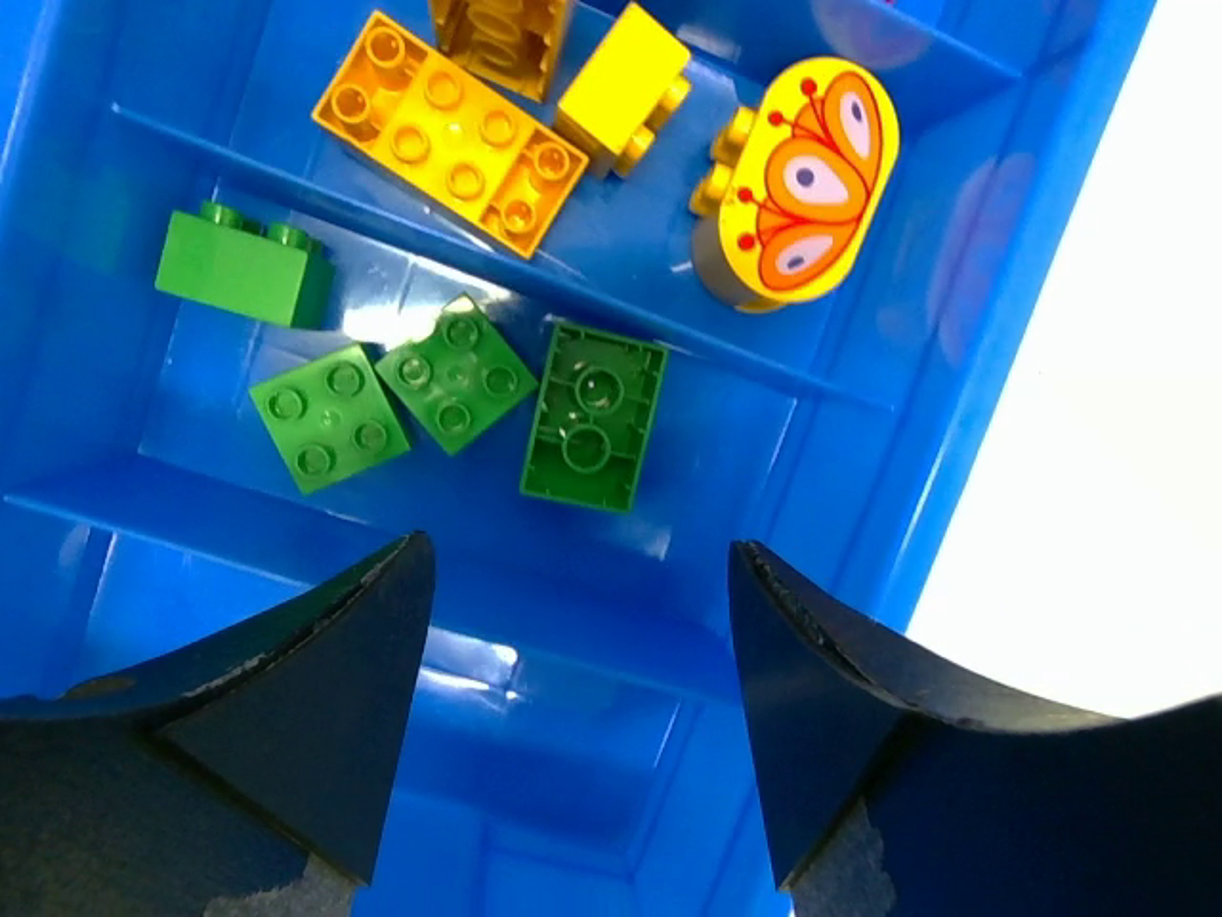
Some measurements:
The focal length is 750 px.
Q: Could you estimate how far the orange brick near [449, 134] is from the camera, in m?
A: 0.189m
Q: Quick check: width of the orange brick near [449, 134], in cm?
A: 3.2cm
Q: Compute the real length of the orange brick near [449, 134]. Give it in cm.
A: 6.4cm
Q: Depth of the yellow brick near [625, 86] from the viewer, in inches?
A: 7.2in
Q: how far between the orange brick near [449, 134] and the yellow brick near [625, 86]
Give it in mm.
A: 46mm
